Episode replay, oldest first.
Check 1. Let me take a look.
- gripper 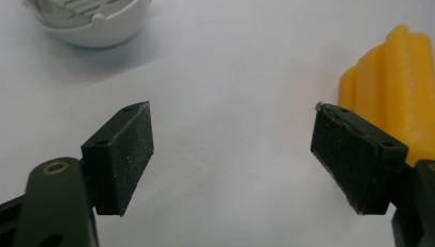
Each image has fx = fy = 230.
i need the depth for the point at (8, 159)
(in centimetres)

14.8 centimetres.

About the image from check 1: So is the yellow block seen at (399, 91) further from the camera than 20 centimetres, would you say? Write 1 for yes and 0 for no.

0

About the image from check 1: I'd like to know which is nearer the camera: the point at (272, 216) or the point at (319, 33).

The point at (272, 216).

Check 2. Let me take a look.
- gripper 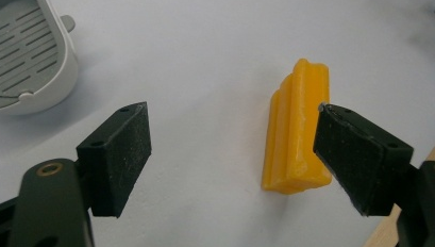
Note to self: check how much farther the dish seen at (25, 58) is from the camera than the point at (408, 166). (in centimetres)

13.0 centimetres.

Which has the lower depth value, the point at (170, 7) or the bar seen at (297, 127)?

The bar seen at (297, 127).

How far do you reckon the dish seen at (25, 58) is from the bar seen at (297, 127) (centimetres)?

24.0 centimetres.

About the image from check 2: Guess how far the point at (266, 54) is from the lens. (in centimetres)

29.2 centimetres.

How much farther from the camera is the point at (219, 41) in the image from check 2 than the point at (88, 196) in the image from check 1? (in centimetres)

22.7 centimetres.

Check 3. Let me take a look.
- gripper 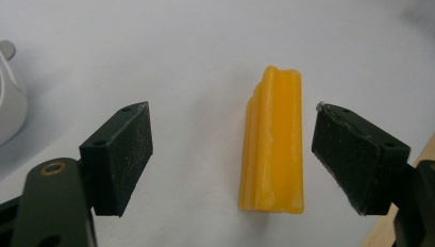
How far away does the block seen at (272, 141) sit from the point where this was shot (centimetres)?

15.6 centimetres.

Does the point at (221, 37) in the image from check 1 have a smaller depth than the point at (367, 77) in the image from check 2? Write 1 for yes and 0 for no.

1

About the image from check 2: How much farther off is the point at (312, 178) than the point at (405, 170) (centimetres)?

8.8 centimetres.

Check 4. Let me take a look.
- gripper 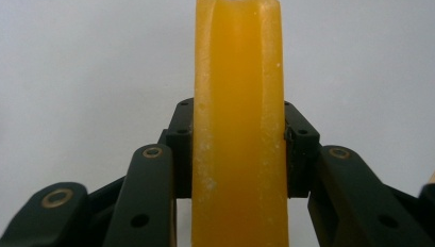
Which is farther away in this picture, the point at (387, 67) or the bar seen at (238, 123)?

The point at (387, 67).

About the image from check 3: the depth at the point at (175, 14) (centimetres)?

27.8 centimetres.

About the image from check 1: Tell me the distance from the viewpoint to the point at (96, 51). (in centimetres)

19.6 centimetres.

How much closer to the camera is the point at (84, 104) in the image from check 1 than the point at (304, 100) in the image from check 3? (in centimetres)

8.0 centimetres.

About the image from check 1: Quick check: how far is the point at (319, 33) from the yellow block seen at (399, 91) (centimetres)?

14.0 centimetres.

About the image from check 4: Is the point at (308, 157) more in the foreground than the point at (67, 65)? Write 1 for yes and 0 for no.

1

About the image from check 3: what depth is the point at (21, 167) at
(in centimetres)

19.7 centimetres.

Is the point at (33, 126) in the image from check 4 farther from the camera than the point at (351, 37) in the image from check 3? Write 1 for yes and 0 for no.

0

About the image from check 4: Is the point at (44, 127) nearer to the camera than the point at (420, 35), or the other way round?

The point at (44, 127).

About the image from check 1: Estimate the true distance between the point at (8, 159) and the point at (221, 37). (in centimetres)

19.5 centimetres.

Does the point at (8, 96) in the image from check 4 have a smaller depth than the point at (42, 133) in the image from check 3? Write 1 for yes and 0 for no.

1

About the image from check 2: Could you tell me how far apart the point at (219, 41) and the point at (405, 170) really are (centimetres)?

25.4 centimetres.

